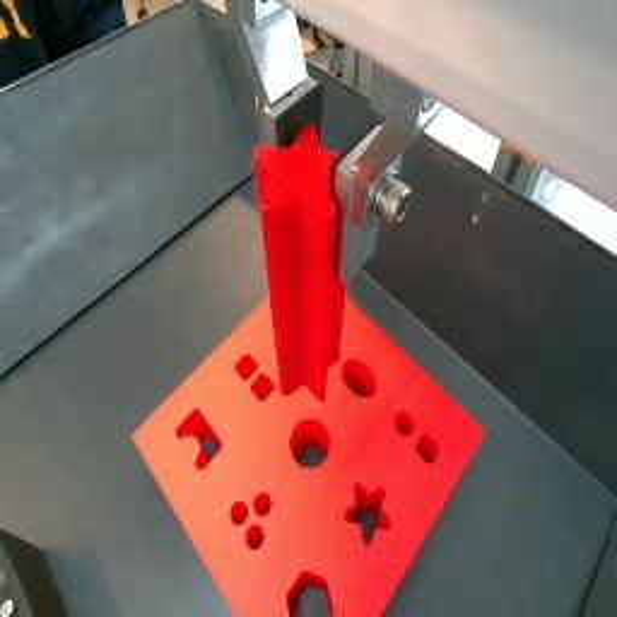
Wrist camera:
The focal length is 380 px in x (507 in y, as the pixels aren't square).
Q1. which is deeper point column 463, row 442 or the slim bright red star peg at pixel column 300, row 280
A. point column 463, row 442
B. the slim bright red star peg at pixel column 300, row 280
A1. A

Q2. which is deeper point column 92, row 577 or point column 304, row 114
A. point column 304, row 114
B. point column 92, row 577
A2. B

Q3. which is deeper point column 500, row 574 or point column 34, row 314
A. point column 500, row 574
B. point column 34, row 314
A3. B

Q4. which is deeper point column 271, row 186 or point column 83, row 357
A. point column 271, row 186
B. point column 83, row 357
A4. B

